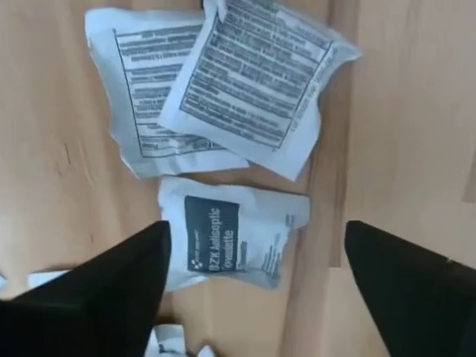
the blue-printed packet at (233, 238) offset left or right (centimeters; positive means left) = 1.0
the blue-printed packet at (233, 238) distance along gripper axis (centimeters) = 1.3
